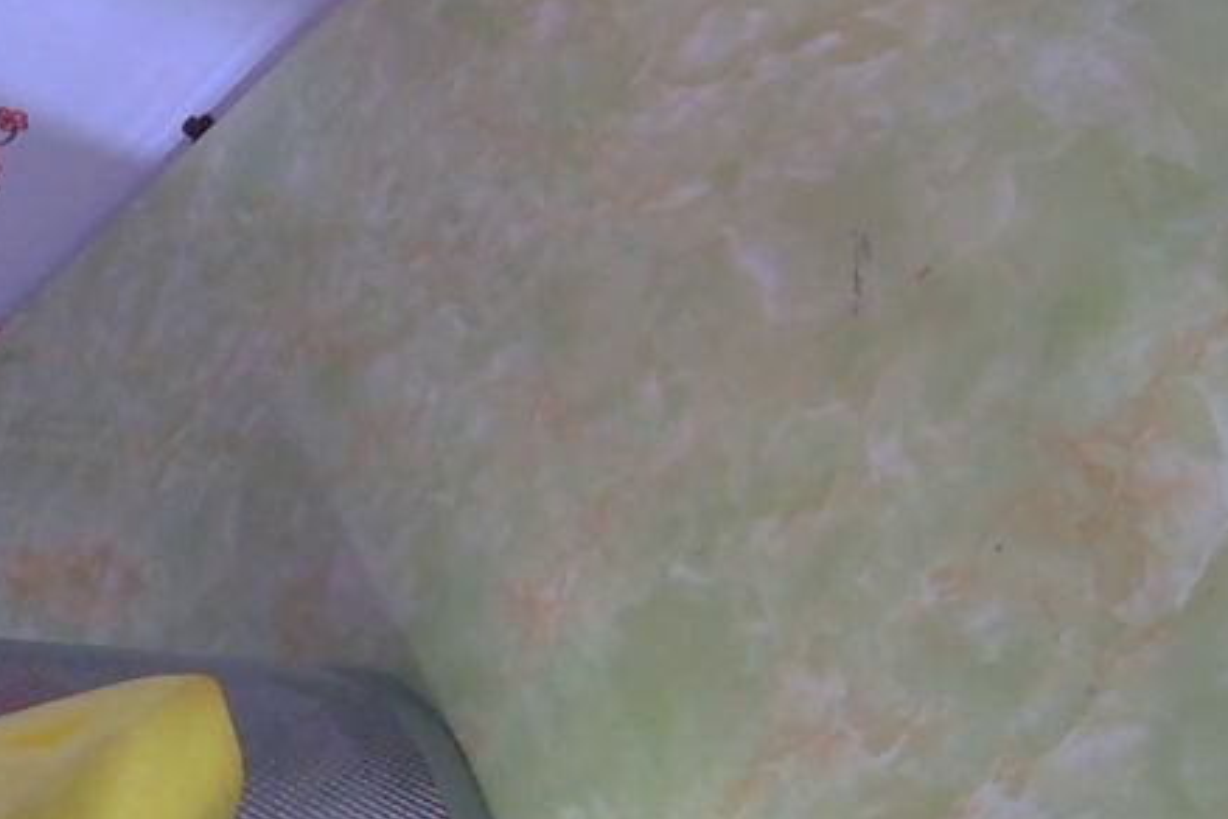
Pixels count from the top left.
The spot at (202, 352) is 0 millimetres above the tabletop.
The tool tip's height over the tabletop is 192 millimetres.
